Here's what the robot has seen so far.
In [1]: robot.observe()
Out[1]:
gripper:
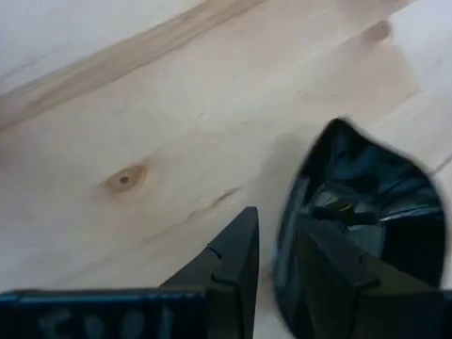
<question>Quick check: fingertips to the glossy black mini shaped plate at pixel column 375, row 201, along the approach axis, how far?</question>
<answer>2.0 centimetres.</answer>
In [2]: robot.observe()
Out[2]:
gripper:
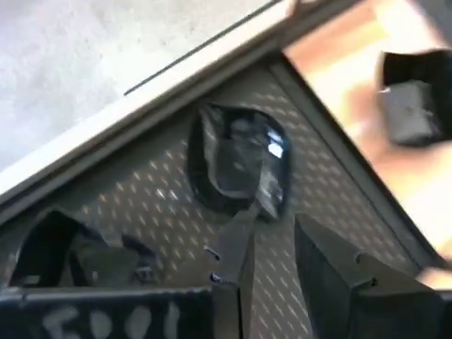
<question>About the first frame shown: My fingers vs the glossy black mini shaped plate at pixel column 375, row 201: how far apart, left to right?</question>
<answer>Right by 4.3 centimetres.</answer>
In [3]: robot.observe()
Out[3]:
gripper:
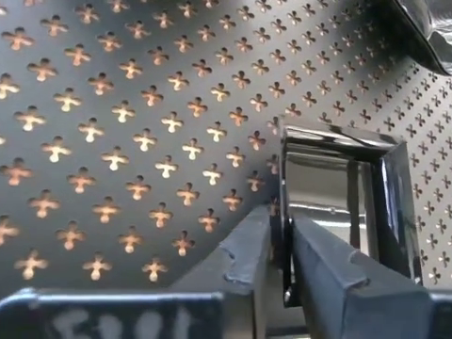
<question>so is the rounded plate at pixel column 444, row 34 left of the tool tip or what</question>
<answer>No.</answer>
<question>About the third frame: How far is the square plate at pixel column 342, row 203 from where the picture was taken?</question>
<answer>12.5 centimetres.</answer>
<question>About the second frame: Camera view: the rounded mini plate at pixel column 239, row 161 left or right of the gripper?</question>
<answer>Left.</answer>
